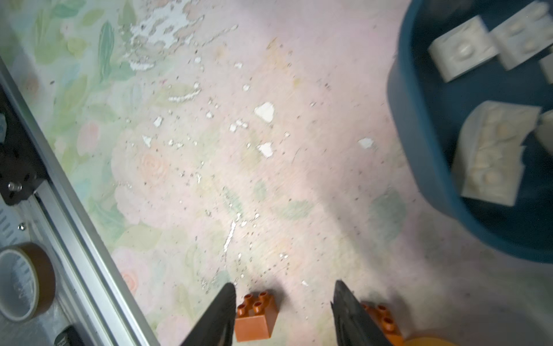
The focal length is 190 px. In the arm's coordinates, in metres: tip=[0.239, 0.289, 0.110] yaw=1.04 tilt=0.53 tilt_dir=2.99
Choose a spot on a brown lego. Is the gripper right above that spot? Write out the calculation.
Brown lego: at (255, 317)
Spot straight below the gripper: (299, 238)
Error right in the image ≈ -0.035 m
Error up in the image ≈ -0.057 m
Image right, in the arm's axes = (cos(yaw), sin(yaw)) = (cos(1.04), sin(1.04)) = (0.506, 0.862)
Image up, in the arm's axes = (-sin(yaw), cos(yaw)) = (-0.862, 0.506)
Move = error right × image right + error up × image up = -0.035 × (0.506, 0.862) + (-0.057) × (-0.862, 0.506) = (0.031, -0.059) m
Goal = tip + move = (0.239, 0.289) + (0.031, -0.059) = (0.270, 0.230) m
Distance to move = √(0.031² + (-0.059)²) = 0.067 m
Lined up (within 0.02 m)? 0.067 ≥ 0.02, so no
